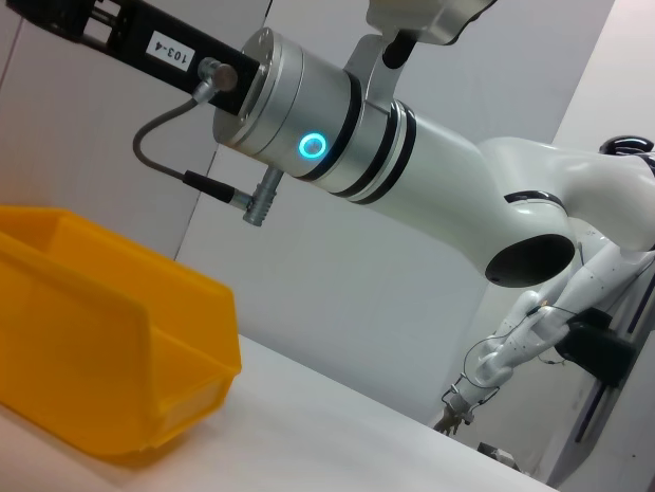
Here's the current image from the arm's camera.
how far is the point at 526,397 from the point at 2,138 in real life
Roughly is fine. Roughly 2.22 m
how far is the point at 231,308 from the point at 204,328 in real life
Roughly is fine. Roughly 0.03 m
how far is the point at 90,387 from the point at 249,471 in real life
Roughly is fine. Roughly 0.15 m
